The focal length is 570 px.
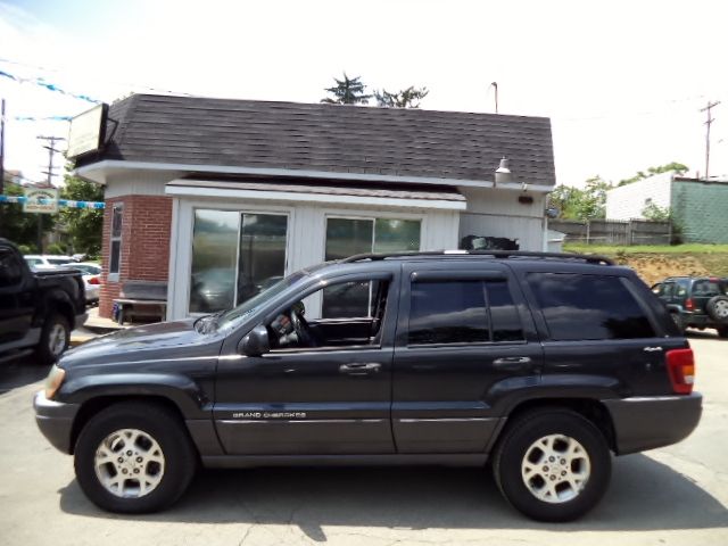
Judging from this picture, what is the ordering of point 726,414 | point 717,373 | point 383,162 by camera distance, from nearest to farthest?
1. point 726,414
2. point 717,373
3. point 383,162

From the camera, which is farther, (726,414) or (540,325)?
(726,414)

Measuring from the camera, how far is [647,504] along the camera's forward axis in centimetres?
417

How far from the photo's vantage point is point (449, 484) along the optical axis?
444 cm

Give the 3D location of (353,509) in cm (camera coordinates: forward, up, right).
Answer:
(393, -163, -7)

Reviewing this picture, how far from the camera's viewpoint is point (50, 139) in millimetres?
48750

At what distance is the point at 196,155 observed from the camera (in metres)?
11.6

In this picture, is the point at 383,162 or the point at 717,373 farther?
the point at 383,162

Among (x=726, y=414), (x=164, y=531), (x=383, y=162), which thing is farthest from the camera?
(x=383, y=162)

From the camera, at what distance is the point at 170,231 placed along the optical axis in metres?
12.1

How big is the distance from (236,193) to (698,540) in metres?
8.92

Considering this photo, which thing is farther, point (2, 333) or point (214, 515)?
point (2, 333)

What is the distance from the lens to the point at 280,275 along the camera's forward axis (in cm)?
1112

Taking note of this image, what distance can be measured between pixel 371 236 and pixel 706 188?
25127 mm

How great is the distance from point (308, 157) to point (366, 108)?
78.0 inches

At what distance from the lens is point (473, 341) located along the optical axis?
3885 millimetres

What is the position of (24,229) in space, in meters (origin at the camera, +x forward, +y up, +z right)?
(44.47, 3.43, -26.59)

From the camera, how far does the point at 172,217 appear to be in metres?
11.2

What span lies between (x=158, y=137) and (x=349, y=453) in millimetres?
9817

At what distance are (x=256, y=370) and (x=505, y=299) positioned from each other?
1778mm

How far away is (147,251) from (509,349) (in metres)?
10.0

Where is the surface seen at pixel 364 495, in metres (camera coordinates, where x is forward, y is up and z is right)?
(4.16, -1.63, 0.00)

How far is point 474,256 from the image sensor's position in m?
4.24
